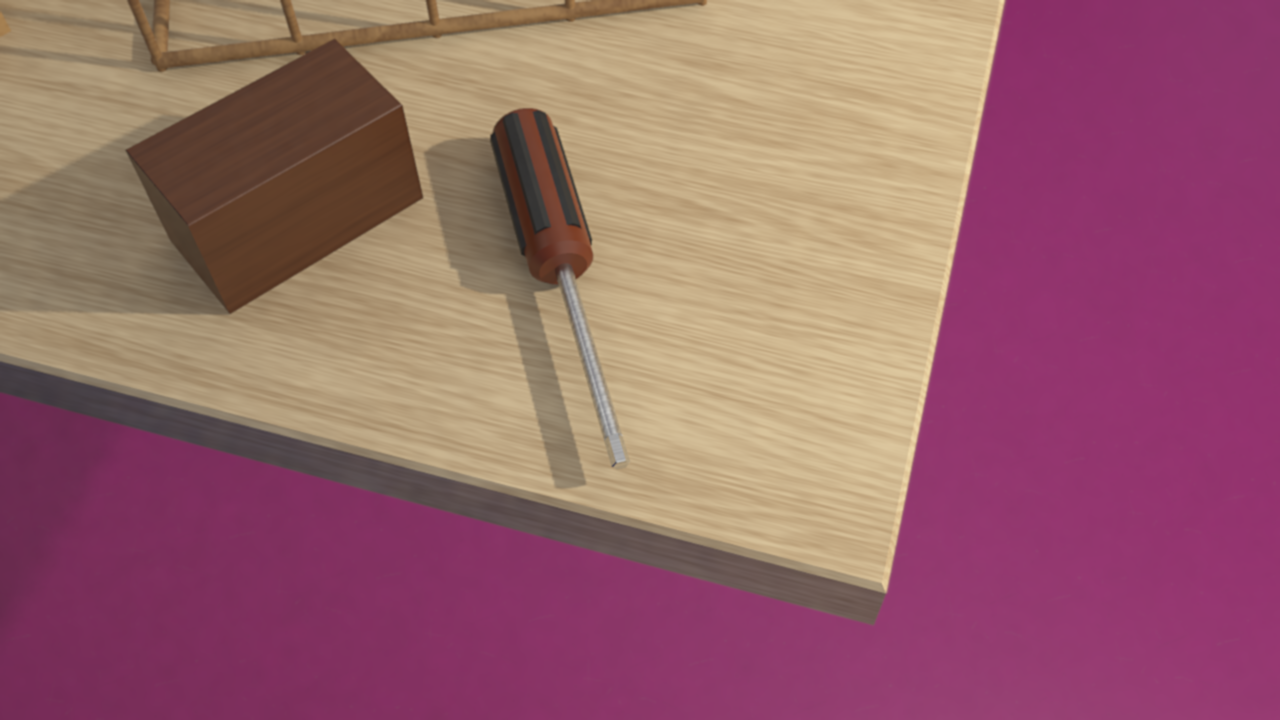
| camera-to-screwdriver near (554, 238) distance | 17.1 inches |
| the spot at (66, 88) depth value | 20.1 inches |
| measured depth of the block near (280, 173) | 16.5 inches |
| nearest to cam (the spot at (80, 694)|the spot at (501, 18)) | The spot at (501, 18) |
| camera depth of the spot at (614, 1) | 20.7 inches |
